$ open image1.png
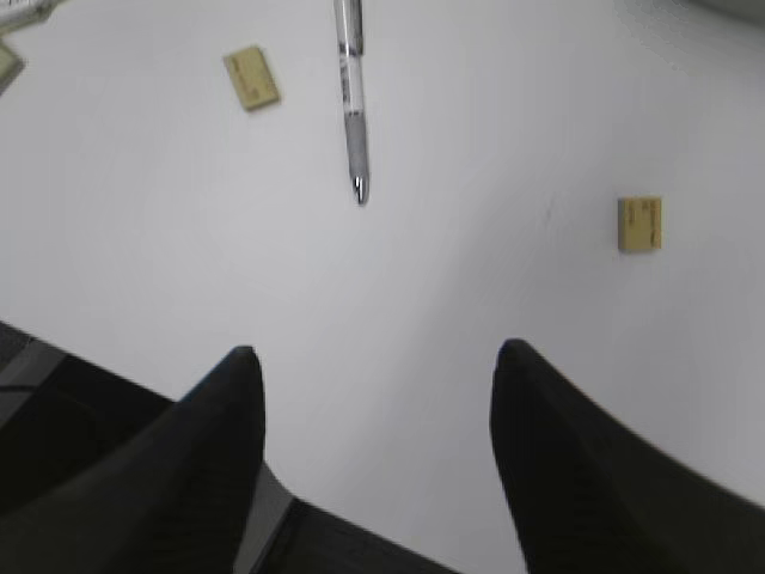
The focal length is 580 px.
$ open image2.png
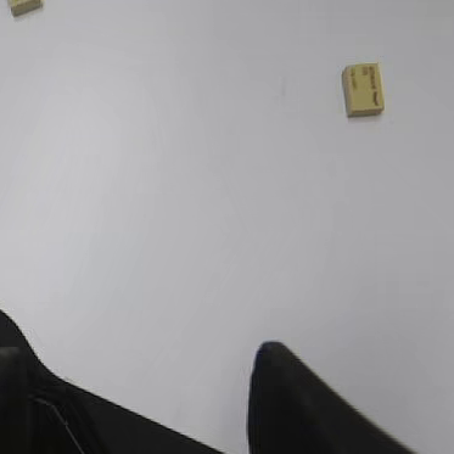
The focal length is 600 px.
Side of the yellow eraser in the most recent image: right.
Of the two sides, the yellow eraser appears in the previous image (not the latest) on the left.
